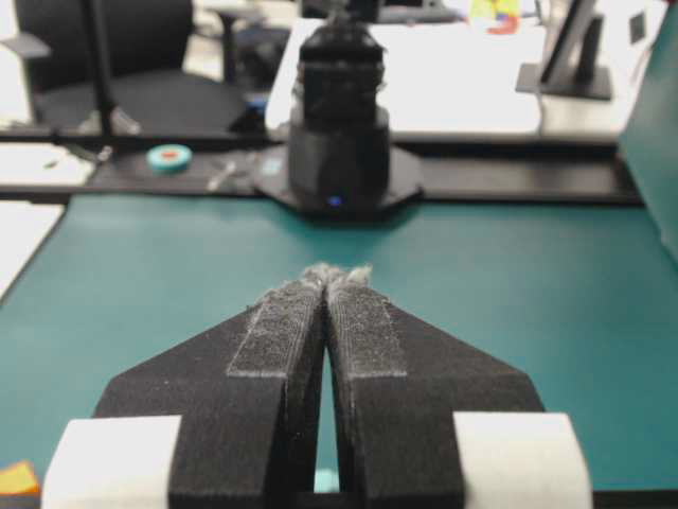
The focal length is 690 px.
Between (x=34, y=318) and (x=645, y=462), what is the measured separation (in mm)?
497

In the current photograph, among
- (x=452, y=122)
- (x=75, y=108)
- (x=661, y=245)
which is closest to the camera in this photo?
(x=661, y=245)

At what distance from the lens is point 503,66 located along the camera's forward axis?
1342 mm

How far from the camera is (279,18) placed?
2.680 metres

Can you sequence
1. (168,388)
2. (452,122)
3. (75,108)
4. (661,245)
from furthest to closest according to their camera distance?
(75,108) → (452,122) → (661,245) → (168,388)

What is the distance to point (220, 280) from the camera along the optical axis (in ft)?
2.153

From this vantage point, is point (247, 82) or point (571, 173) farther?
point (247, 82)

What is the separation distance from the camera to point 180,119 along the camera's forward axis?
1.644 metres

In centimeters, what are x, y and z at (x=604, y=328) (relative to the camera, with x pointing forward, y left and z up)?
(61.9, -24.3, -5.7)

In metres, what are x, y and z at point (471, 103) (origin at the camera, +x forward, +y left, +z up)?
(1.144, -0.228, 0.268)

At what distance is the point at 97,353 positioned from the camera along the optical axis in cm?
55.6

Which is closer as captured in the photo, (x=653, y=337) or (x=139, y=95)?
(x=653, y=337)

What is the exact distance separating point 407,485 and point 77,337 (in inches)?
21.48

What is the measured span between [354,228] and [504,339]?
0.759 feet

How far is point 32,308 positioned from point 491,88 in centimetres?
89.0

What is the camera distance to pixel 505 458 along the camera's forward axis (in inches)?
3.08

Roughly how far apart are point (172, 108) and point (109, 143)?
81.6 cm

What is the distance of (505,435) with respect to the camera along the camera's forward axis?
8.1 centimetres

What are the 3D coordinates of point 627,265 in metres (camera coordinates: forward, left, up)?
(0.718, -0.306, -0.001)

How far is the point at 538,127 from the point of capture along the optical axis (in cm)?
105.7

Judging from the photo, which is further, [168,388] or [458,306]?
[458,306]

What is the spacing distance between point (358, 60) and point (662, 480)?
1.635ft

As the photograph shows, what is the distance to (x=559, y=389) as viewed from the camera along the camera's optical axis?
0.284 feet
